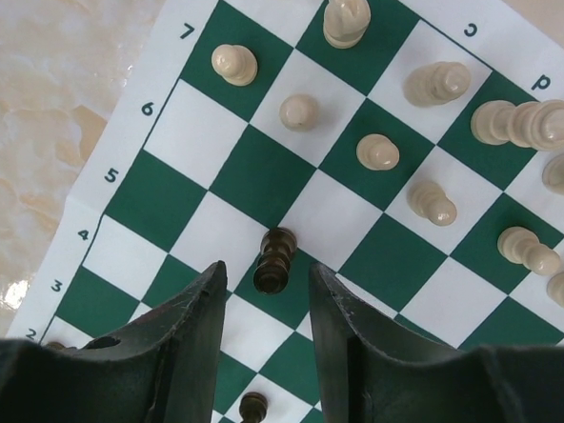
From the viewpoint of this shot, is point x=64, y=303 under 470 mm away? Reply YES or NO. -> YES
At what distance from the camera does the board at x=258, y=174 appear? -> 174 mm
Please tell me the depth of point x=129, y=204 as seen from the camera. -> 182 mm
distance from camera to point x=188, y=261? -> 187 mm
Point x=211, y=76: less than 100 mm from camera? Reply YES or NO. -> NO
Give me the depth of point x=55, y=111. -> 175 mm
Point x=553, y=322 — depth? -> 181 mm
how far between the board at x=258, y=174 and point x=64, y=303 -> 130 mm
